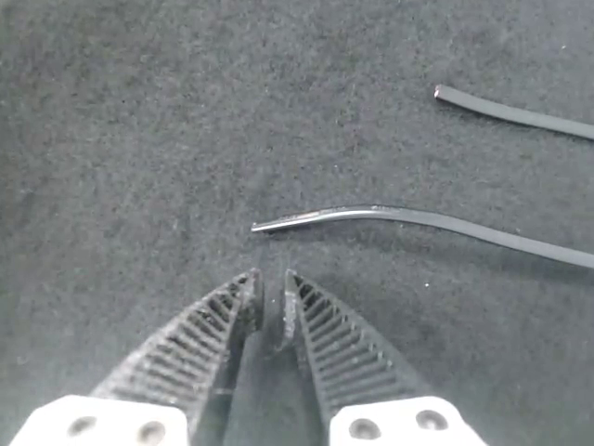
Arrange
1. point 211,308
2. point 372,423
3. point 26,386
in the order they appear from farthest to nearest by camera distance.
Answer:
point 26,386 → point 211,308 → point 372,423

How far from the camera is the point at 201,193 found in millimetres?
146

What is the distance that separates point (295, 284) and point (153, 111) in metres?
0.080

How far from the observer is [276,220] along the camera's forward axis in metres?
0.146

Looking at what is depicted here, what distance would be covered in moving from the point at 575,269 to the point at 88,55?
18.8 centimetres

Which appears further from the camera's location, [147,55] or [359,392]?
[147,55]

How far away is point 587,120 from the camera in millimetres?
163

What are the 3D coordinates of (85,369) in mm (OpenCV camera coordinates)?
(-67, 49, 137)

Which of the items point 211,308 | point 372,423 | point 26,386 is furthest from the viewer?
point 26,386

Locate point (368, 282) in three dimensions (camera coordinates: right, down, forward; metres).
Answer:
(0.027, 0.023, 0.145)

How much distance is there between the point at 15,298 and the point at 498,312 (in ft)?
0.532

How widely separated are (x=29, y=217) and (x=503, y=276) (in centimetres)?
16.3

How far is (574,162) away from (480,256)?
0.184 ft

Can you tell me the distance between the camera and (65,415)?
0.240ft

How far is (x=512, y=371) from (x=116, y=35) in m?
0.180

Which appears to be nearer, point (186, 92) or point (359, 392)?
point (359, 392)

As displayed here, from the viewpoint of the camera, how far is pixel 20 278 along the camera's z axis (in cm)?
14.0

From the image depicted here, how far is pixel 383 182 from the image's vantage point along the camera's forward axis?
15.0 centimetres

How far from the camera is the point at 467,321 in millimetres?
144

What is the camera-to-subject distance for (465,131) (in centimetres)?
15.3

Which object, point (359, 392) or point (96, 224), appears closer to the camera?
point (359, 392)

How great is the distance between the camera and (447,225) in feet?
0.484

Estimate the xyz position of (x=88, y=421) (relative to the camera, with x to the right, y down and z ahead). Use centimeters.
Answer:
(-3.5, 3.5, 7.3)
